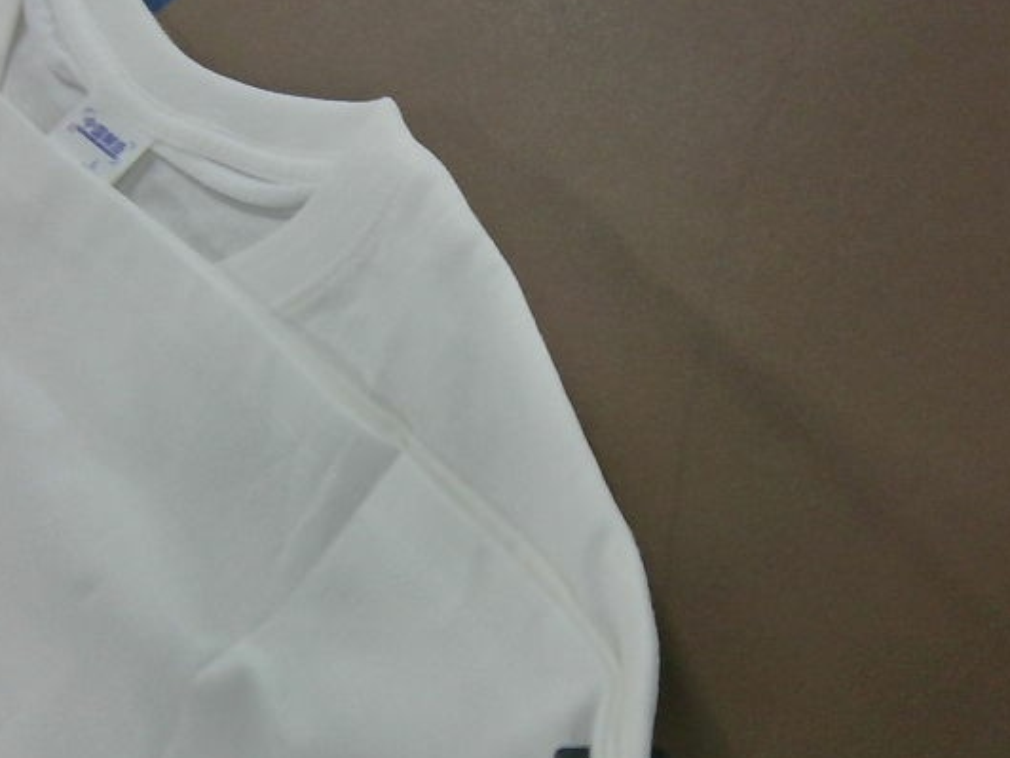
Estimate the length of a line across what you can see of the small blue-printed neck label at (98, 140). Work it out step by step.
Actual size ≈ 2.1 cm
Opposite edges: (77, 162), (122, 116)
Size in the image = √((122 − 77)² + (162 − 116)²) = 64 px
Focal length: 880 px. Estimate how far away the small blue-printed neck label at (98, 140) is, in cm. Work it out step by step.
Depth = focal length × actual size ÷ size in the image = 880 × 2.1 ÷ 64 = 28.9 cm
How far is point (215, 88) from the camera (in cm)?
28.6
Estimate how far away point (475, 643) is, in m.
0.220
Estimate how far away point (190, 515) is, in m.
0.252
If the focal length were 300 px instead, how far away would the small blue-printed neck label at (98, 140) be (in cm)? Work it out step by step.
Depth = focal length × actual size ÷ size in the image = 300 × 2.1 ÷ 64 = 9.8 cm
